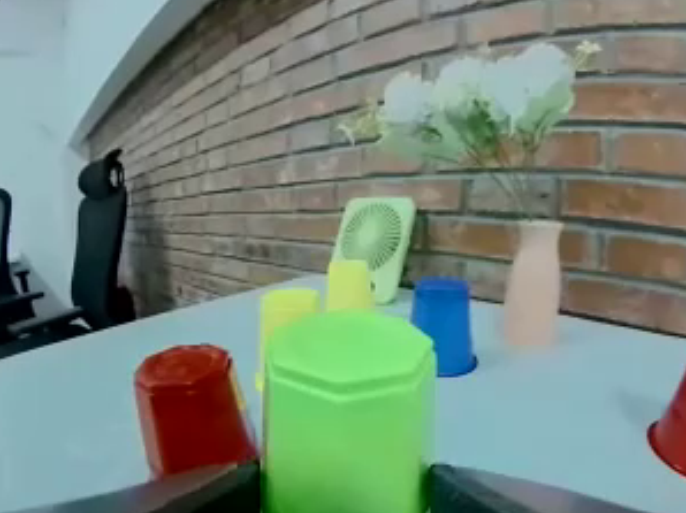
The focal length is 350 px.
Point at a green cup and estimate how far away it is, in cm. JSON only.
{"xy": [344, 452], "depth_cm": 7.8}
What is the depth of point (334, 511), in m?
0.082
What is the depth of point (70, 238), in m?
2.022
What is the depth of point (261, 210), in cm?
77.2
